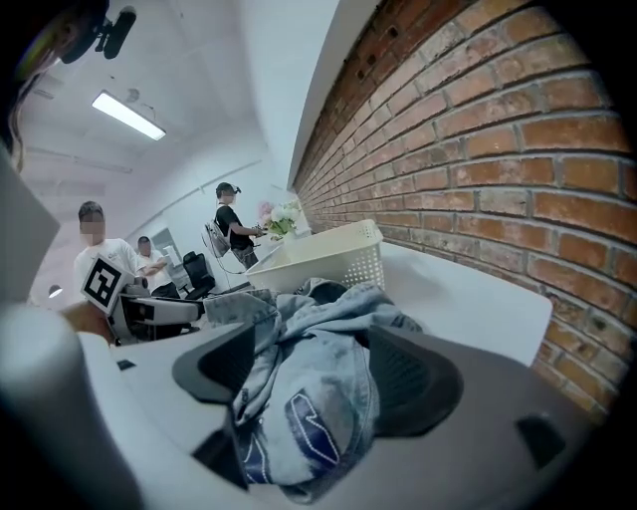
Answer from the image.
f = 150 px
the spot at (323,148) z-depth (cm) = 83.6
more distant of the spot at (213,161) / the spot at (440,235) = spot at (213,161)
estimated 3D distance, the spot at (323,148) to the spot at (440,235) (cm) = 83.3
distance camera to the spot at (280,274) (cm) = 33.1
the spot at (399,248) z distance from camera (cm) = 52.0
